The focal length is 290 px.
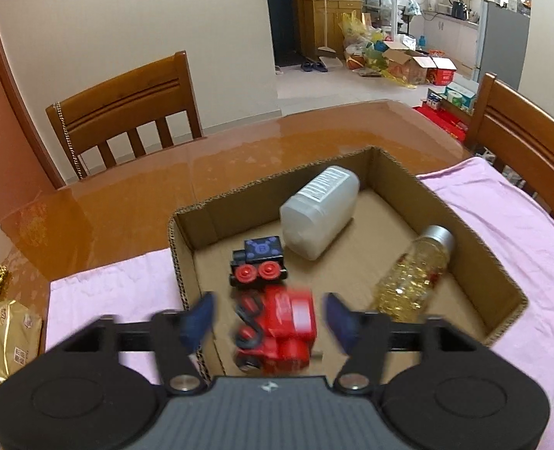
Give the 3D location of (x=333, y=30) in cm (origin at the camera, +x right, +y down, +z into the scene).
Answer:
(72.3, -243.0, 295.3)

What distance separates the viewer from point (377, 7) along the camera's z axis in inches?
112.53

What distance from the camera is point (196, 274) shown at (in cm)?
28.2

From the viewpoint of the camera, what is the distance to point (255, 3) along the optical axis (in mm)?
1459

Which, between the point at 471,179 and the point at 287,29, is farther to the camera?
the point at 287,29

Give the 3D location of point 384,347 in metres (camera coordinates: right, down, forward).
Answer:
(0.031, 0.035, 0.074)

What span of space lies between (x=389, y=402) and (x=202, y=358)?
0.495 ft

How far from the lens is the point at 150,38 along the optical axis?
4.568 ft

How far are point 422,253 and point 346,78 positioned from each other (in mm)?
3031

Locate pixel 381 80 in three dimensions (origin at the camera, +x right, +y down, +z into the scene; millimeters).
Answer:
(1130, -1551, 2673)

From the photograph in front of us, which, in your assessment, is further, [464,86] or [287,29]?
[287,29]

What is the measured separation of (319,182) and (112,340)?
0.232 metres

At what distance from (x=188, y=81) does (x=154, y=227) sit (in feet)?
1.469

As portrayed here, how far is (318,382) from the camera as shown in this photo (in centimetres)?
6.0

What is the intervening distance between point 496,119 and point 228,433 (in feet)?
2.137

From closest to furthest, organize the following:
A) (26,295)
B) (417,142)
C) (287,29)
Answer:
(26,295), (417,142), (287,29)

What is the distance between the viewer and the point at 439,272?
0.714 ft

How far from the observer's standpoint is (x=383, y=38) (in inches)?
110.67

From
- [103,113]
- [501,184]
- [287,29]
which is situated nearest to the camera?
[501,184]

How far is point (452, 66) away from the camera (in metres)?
2.484

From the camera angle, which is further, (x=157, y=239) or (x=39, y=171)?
(x=39, y=171)

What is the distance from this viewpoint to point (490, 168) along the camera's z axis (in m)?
0.383

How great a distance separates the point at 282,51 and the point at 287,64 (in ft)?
1.189
